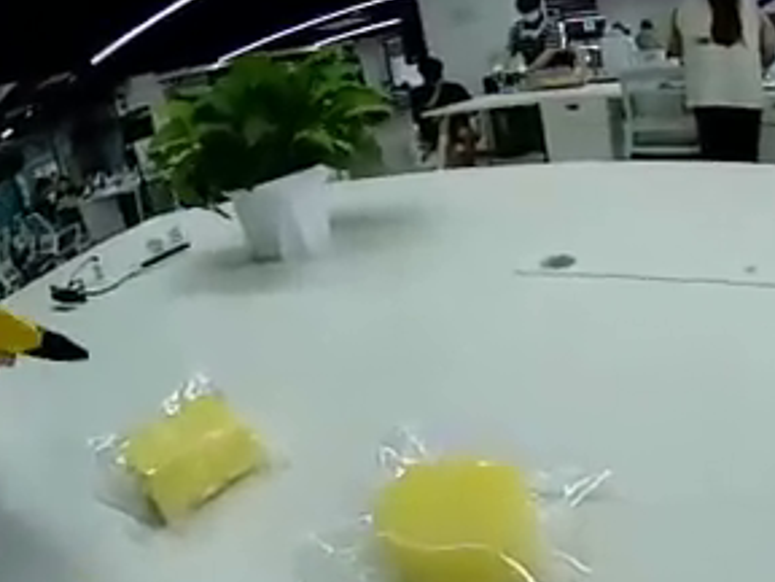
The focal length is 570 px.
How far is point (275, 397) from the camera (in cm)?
47.7
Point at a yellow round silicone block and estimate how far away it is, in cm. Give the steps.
Location: (453, 521)
Endpoints: (382, 552), (537, 517)
Span in the image = √((537 - 382)² + (552 - 517)²) = 159 px
Real span ≈ 7.6 cm
Depth = focal length × real span / span in the image = 570 × 7.6 / 159 = 27.2 cm
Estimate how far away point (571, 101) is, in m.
2.88
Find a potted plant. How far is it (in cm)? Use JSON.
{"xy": [262, 130], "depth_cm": 68.9}
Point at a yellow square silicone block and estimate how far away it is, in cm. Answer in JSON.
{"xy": [197, 451], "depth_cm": 35.5}
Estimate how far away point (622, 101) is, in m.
2.86
